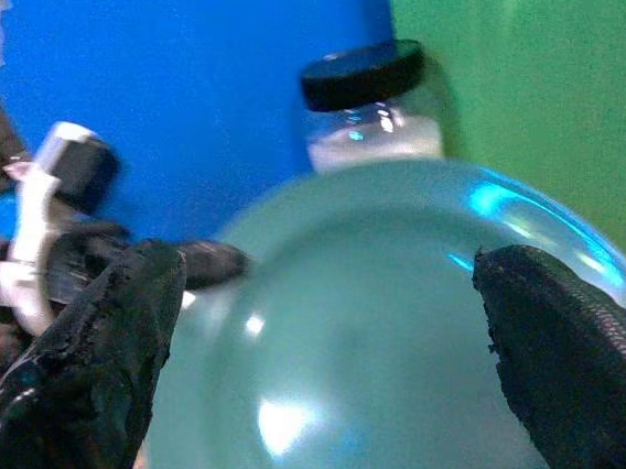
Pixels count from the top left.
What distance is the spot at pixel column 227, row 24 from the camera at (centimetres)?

around 34.8 centimeters

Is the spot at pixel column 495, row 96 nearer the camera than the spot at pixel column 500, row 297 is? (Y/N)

N

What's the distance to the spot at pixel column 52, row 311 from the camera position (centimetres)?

around 22.5 centimeters

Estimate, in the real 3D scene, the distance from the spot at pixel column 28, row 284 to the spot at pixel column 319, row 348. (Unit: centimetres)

around 15.3 centimeters

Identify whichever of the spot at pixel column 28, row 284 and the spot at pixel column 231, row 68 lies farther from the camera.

the spot at pixel column 231, row 68

